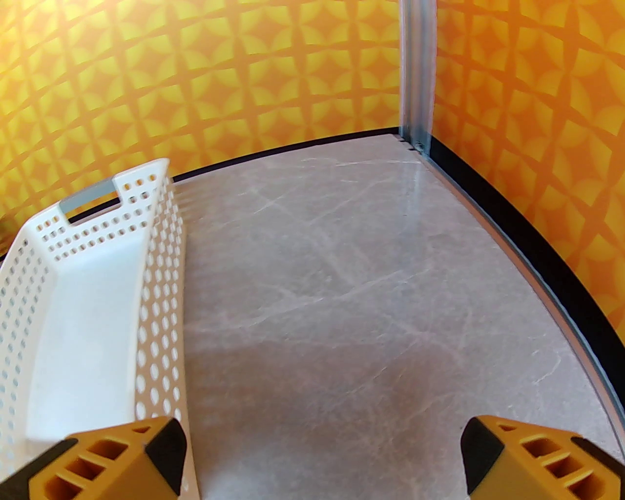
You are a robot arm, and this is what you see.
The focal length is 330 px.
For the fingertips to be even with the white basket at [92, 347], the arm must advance 4.4 in.
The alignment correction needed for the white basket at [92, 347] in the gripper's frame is 7.8 in to the left and 3.2 in down.
